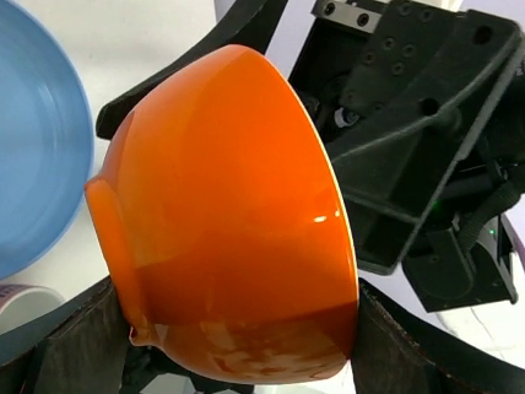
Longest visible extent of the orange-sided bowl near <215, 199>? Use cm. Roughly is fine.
9
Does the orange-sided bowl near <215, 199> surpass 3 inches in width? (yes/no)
No.
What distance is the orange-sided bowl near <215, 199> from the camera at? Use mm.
118
